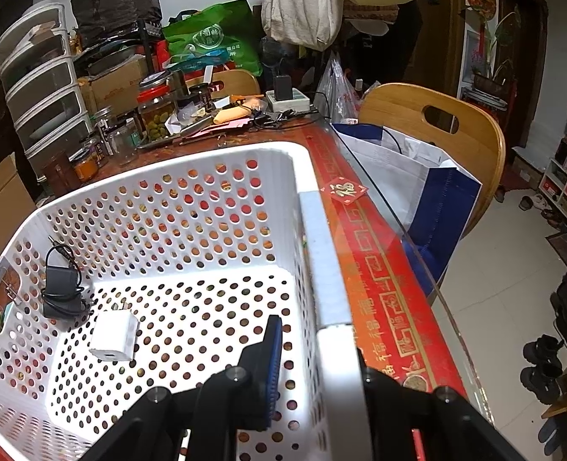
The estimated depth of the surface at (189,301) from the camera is 21.2cm.
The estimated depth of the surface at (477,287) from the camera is 100.0cm.
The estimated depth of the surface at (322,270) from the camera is 9.4cm.
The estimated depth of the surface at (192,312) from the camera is 20.5cm.
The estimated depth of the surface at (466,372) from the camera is 15.4cm.
